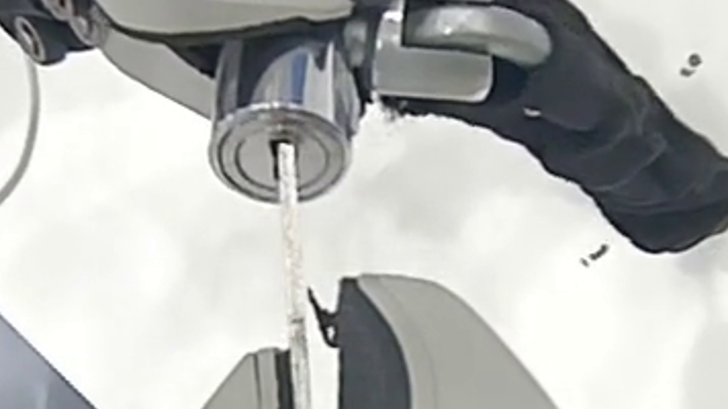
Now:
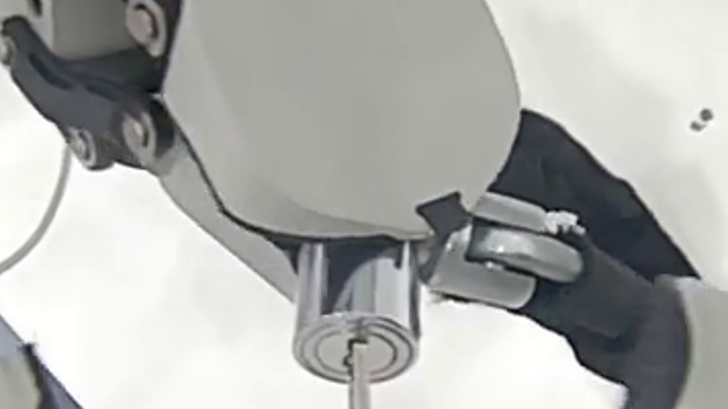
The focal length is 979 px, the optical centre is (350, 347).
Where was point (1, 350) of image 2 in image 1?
[26, 372]
